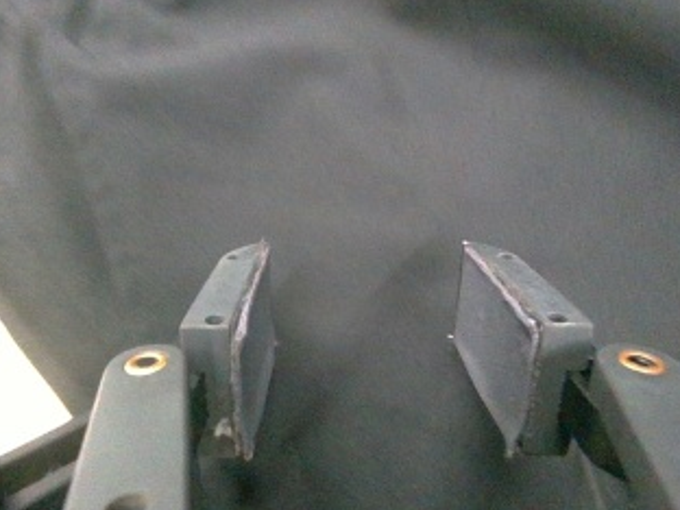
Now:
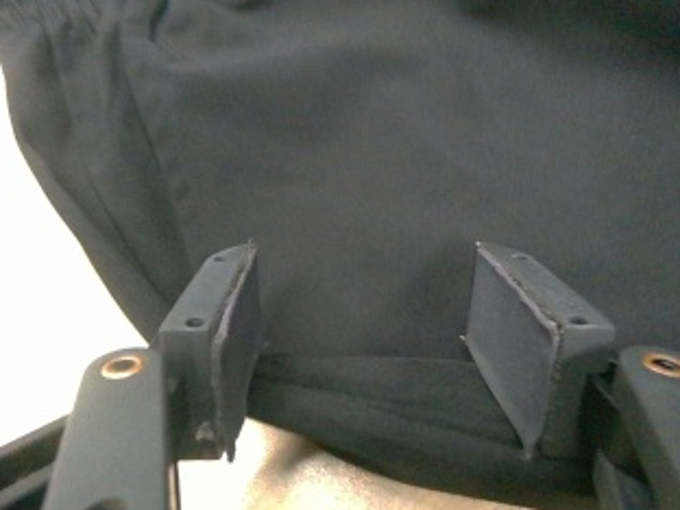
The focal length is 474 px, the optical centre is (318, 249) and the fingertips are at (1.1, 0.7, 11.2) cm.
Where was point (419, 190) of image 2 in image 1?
[355, 197]
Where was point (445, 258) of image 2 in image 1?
[397, 259]
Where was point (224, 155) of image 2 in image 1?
[148, 157]
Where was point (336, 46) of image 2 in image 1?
[262, 47]
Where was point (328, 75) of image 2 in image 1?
[254, 75]
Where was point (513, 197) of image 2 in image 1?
[443, 201]
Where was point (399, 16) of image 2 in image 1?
[324, 16]
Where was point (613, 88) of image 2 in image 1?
[527, 87]
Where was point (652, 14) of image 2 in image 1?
[559, 14]
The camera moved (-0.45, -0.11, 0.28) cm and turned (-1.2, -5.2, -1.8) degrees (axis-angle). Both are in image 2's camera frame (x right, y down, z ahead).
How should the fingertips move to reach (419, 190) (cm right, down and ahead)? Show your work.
In image 1: (355, 197)
Lens distortion: small
Corrected for the turn = (355, 197) rotated by (1.2, 5.2, 1.8) degrees = (401, 188)
Shift in x = 401 - 419 = -18 px
Pixels from centre = 401 - 318 = 83 px
Depth = (focal length * move right - pixels from centre * move ahead) / shift = (474 * (-0.45) - 83 * 0.28) / (-18) = (-213.3 - 23.24) / (-18) = -236.54 / (-18) = 13.1 cm
Right of the camera = (x - centre x) * depth / focal length = (419 - 318) * 13.1 / 474 = 2.8 cm
Down from the camera = (y - centre y) * depth / focal length = (190 - 249) * 13.1 / 474 = -1.6 cm
Offset = (right, down, depth) - fingertips = (2.8, -1.6, 13.1) - (1.1, 0.7, 11.2) = (1.7, -2.3, 1.9) cm
If I closed now, would that point be between the fingertips? no
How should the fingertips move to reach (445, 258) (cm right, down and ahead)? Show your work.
In image 1: (397, 259)
Lens distortion: small
Corrected for the turn = (397, 259) rotated by (1.2, 5.2, 1.8) degrees = (442, 252)
Shift in y = 252 - 258 = -6 px, too small to triangulate
Depth ≈ 11.1 cm
Right of the camera = (x - centre x) * depth / focal length = (445 - 318) * 11.1 / 474 = 3.0 cm
Down from the camera = (y - centre y) * depth / focal length = (258 - 249) * 11.1 / 474 = 0.2 cm
Offset = (right, down, depth) - fingertips = (3.0, 0.2, 11.1) - (1.1, 0.7, 11.2) = (1.9, -0.5, -0.1) cm
If I closed now, would that point be between the fingertips? yes
